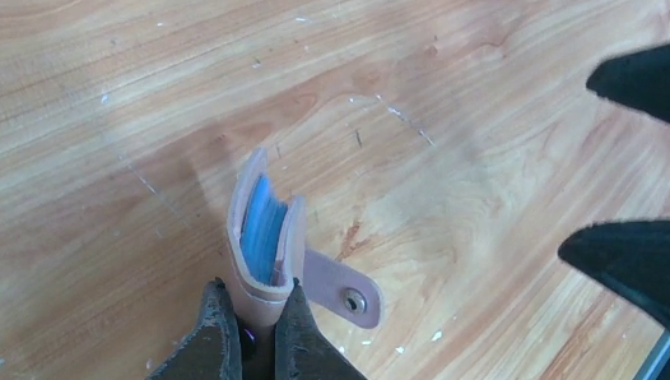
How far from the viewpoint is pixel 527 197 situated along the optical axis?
332mm

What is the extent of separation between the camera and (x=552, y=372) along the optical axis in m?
0.331

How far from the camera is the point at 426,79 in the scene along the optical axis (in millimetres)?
285

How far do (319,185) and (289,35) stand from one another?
0.206 ft

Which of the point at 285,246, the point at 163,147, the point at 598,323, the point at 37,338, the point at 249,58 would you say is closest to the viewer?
the point at 285,246

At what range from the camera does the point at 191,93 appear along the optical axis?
198mm

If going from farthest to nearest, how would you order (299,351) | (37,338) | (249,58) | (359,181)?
(359,181)
(249,58)
(37,338)
(299,351)

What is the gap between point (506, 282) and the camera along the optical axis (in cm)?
31.0

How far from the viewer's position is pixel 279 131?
8.74 inches

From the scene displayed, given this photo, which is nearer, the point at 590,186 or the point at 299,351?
the point at 299,351

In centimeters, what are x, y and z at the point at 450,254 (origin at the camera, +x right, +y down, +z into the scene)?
(5.6, 3.3, 28.3)

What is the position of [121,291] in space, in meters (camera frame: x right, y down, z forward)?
(-0.070, 0.033, 0.172)

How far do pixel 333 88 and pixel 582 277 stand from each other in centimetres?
22.0

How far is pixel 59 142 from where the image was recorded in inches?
6.49

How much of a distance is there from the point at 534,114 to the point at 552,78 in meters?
0.033

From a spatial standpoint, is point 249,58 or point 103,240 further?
point 249,58

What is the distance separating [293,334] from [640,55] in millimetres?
174

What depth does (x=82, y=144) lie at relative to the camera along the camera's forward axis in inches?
6.68

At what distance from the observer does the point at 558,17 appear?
0.375m

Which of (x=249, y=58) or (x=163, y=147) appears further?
(x=249, y=58)

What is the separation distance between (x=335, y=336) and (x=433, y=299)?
0.063 metres

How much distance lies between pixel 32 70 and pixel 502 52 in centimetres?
25.4

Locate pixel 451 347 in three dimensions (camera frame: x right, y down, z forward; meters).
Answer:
(0.057, 0.078, 0.275)
